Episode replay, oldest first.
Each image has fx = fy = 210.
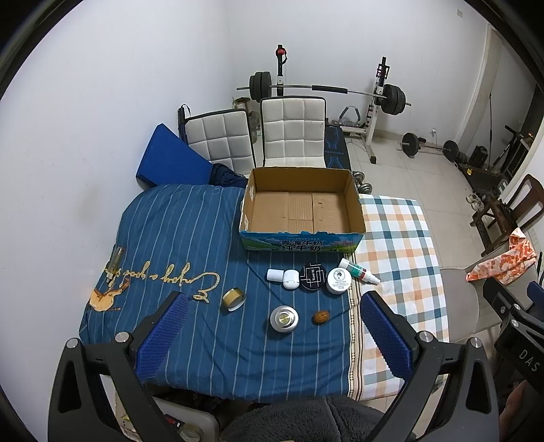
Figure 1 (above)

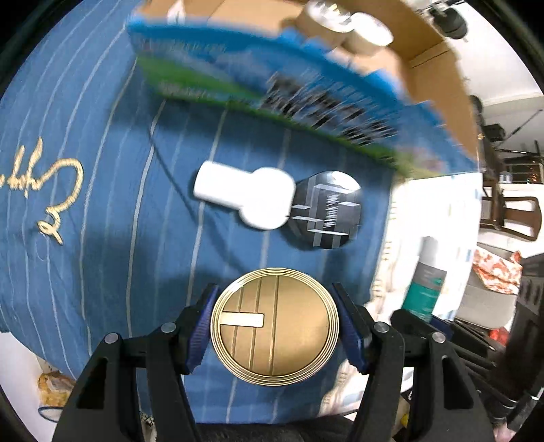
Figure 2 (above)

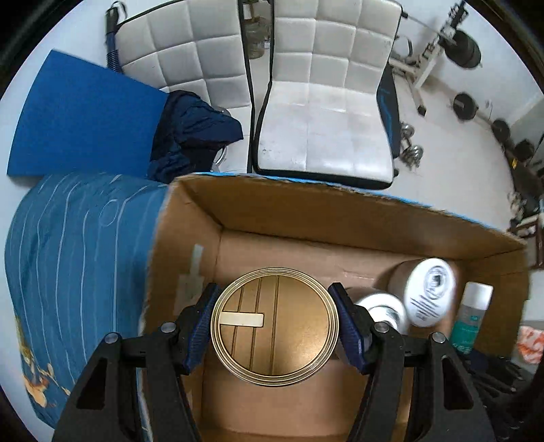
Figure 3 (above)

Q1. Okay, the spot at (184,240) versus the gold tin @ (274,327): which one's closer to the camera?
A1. The gold tin @ (274,327).

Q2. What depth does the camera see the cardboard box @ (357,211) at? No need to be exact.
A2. About 0.11 m.

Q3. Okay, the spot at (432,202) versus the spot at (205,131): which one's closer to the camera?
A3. The spot at (205,131).

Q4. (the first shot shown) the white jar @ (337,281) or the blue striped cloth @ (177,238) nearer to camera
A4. The white jar.

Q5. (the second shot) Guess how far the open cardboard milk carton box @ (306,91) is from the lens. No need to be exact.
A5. About 0.11 m.

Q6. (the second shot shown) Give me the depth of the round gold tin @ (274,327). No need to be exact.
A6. About 0.09 m.

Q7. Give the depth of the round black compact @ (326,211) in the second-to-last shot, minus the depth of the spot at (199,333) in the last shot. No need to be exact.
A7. 0.08 m.

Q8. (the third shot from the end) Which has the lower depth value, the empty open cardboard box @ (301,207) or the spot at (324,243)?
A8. The spot at (324,243).

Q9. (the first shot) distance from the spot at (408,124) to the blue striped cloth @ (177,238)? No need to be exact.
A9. About 2.66 m.

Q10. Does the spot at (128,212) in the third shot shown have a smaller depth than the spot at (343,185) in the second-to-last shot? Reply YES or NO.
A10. NO.

